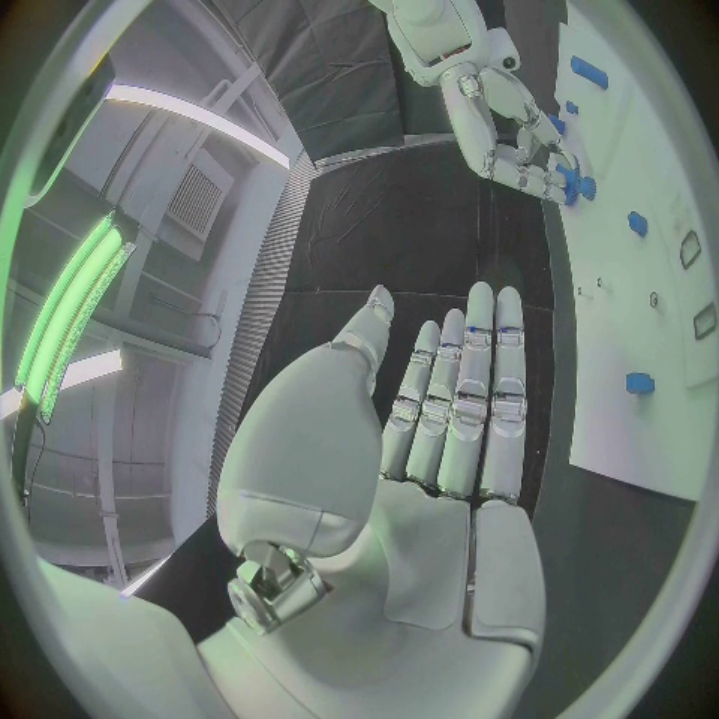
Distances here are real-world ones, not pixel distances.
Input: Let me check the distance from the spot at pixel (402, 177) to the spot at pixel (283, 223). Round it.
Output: About 33 in.
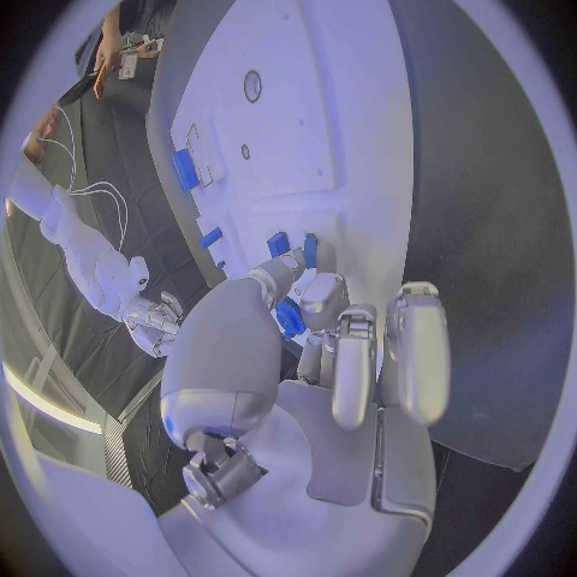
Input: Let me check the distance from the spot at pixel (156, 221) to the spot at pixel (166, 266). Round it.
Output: About 10 in.
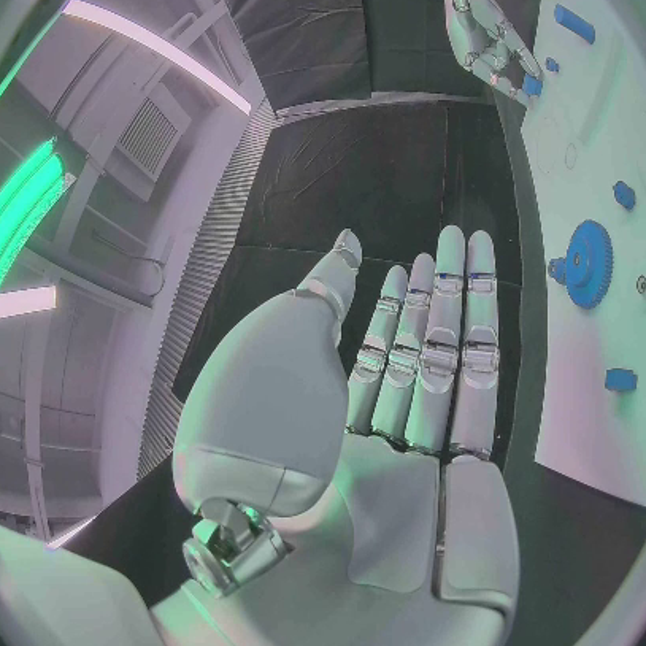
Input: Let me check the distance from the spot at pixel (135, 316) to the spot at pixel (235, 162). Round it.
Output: About 49 in.
